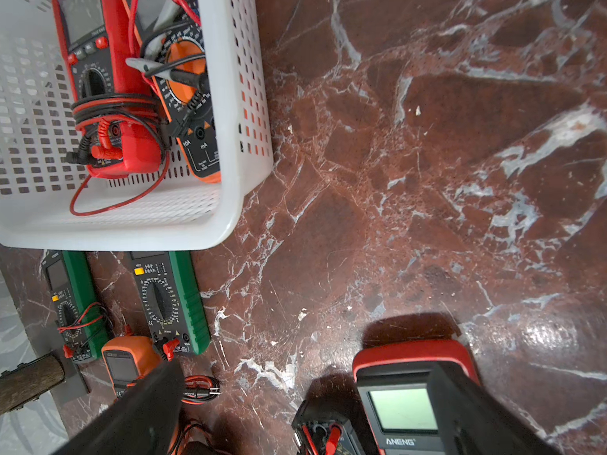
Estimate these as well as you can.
If the red multimeter @ (391, 368) is your reference, is the basket @ (1, 71) up or down in this image? Answer: Up
Getting the orange multimeter @ (131, 358) to the basket @ (1, 71) means moving it which way on screen, right or left? Answer: Left
For lining up with the red multimeter @ (391, 368), which lateral direction is correct for the gripper? Answer: Right
i need to know: does the orange multimeter @ (131, 358) go farther from the camera or closer to the camera when it's moved to the red multimeter @ (391, 368)? Answer: Closer
With the basket @ (1, 71) as the reference, is the orange multimeter @ (131, 358) down or up on screen? Answer: Down
